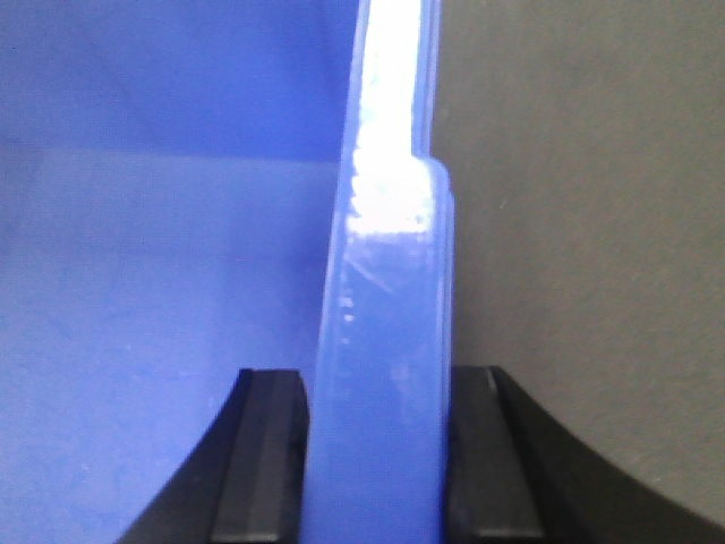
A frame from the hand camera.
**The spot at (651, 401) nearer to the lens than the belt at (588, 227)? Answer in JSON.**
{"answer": true}

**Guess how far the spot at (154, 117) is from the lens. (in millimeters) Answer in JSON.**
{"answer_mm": 288}

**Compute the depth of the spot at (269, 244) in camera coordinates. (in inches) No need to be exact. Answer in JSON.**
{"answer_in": 12}

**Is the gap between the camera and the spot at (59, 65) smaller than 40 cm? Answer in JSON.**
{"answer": true}

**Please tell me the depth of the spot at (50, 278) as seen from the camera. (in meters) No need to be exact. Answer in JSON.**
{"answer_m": 0.29}

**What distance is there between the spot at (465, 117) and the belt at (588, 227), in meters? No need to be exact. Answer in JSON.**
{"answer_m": 0.13}

